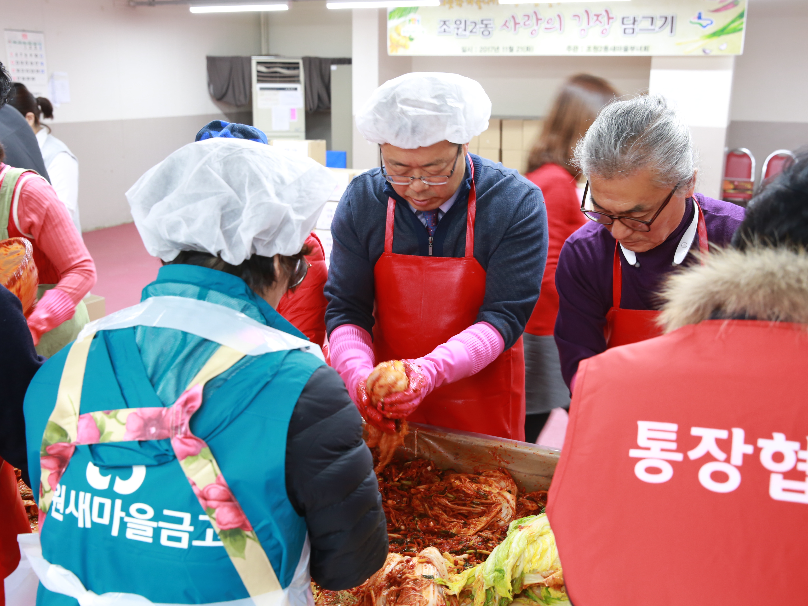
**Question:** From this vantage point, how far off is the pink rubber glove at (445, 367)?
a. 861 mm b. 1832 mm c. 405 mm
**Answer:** b

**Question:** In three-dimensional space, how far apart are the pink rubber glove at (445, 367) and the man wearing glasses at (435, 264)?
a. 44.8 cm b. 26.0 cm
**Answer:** b

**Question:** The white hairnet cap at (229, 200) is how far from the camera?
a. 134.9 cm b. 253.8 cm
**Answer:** a

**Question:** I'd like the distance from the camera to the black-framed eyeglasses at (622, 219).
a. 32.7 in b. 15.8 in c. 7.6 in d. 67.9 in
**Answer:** d

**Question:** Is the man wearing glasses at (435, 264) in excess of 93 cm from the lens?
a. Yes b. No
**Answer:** a

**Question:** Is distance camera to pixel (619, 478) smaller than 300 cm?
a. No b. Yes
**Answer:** b

